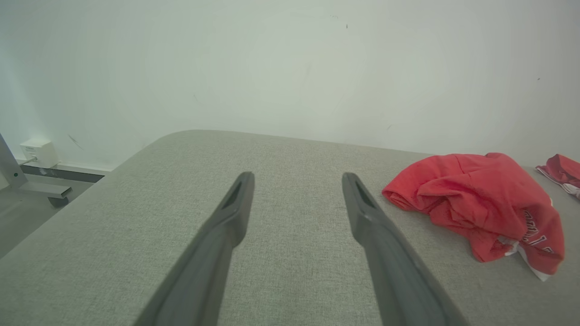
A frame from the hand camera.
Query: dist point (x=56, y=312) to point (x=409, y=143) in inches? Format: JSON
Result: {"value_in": 30.6}
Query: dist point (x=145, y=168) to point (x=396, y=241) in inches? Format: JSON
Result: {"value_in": 15.6}
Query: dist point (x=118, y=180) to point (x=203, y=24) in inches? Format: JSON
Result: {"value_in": 17.3}
